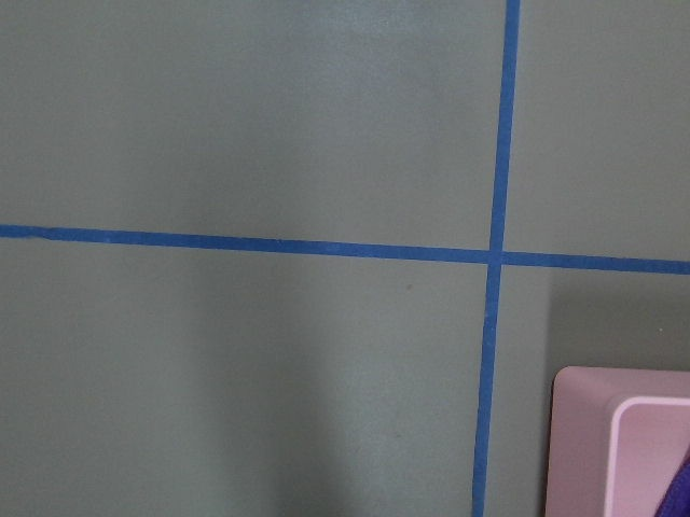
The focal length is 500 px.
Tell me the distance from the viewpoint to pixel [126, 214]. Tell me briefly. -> 37.1 cm, roughly.
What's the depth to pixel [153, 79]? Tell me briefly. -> Its depth is about 36.8 cm.
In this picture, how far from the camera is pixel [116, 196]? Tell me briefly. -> I'd say 37.1 cm.
